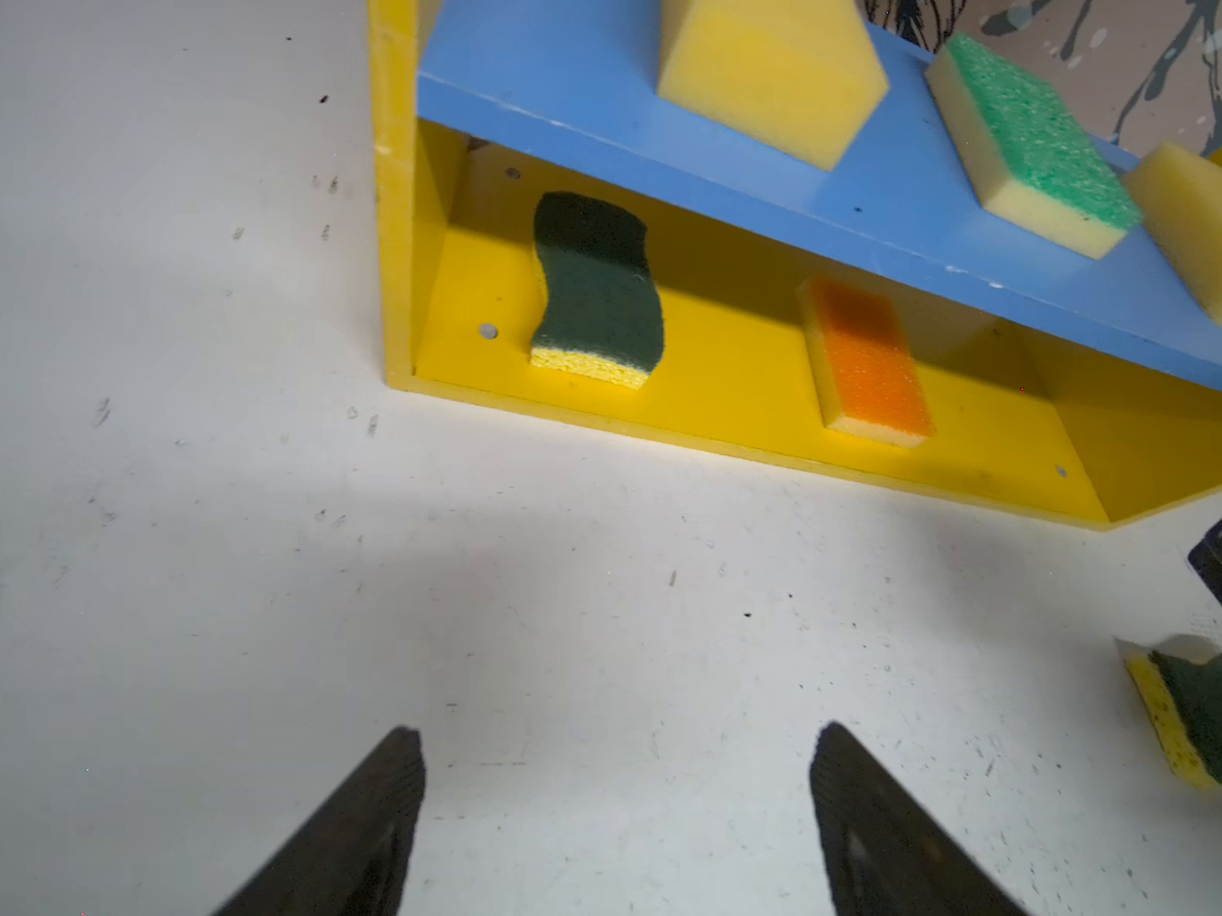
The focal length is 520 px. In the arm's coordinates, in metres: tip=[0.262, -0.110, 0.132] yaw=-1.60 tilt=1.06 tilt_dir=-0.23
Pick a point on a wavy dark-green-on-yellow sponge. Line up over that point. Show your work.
Wavy dark-green-on-yellow sponge: pixel (599, 335)
Going straight down, the gripper lands at: (494, 779)
Gap right in the picture ≈ 0.027 m
Gap up in the picture ≈ 0.184 m
Picture right, in the arm's axes = (cos(yaw), sin(yaw)) = (cos(-1.60), sin(-1.60)) = (-0.029, -1.000)
Picture up, in the arm's axes = (-sin(yaw), cos(yaw)) = (1.000, -0.029)
Move = gap right × picture right + gap up × picture up = 0.027 × (-0.029, -1.000) + 0.184 × (1.000, -0.029) = (0.183, -0.032) m
Goal = tip + move = (0.262, -0.110) + (0.183, -0.032) = (0.445, -0.142) m
Length of the move = √(0.183² + (-0.032)²) = 0.186 m
Lined up already (within 0.02 m)? 0.186 ≥ 0.02, so no
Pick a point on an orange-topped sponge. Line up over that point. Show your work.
Orange-topped sponge: pixel (872, 399)
Going straight down, the gripper lands at: (494, 779)
Gap right in the picture ≈ 0.207 m
Gap up in the picture ≈ 0.191 m
Picture right, in the arm's axes = (cos(yaw), sin(yaw)) = (cos(-1.60), sin(-1.60)) = (-0.029, -1.000)
Picture up, in the arm's axes = (-sin(yaw), cos(yaw)) = (1.000, -0.029)
Move = gap right × picture right + gap up × picture up = 0.207 × (-0.029, -1.000) + 0.191 × (1.000, -0.029) = (0.185, -0.213) m
Goal = tip + move = (0.262, -0.110) + (0.185, -0.213) = (0.447, -0.323) m
Length of the move = √(0.185² + (-0.213)²) = 0.282 m
Lined up already (within 0.02 m)? 0.282 ≥ 0.02, so no
